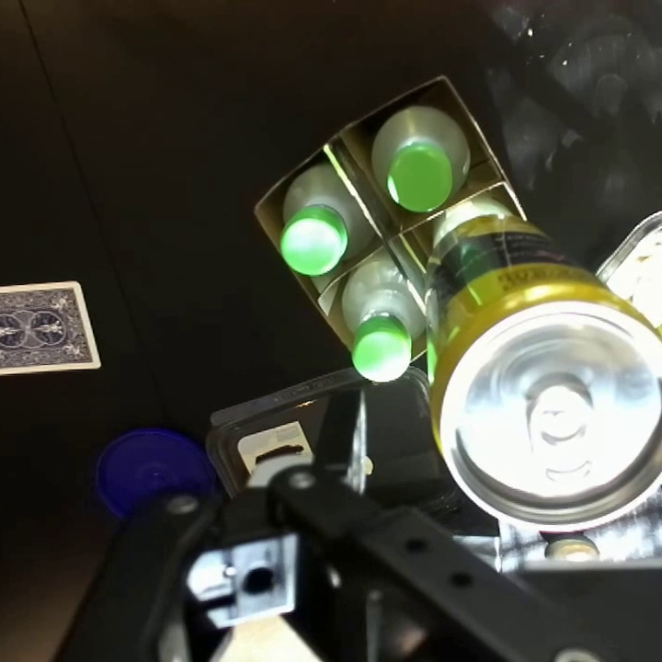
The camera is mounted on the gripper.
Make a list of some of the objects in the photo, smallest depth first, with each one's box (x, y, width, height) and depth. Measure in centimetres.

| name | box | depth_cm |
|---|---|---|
| bottle with green cap | [371, 106, 100, 106] | 26.7 |
| green shiny object | [387, 143, 67, 69] | 26.7 |
| bottle with green cap | [280, 163, 92, 114] | 27.3 |
| green shiny object | [280, 205, 68, 72] | 27.3 |
| green shiny object | [352, 315, 61, 67] | 28.9 |
| bottle with green cap | [342, 251, 83, 131] | 30.0 |
| cardboard bottle carrier | [255, 77, 269, 271] | 32.3 |
| playing card | [237, 421, 76, 51] | 49.5 |
| clear plastic food container | [205, 367, 292, 168] | 50.5 |
| blue plastic lid | [96, 428, 120, 91] | 50.8 |

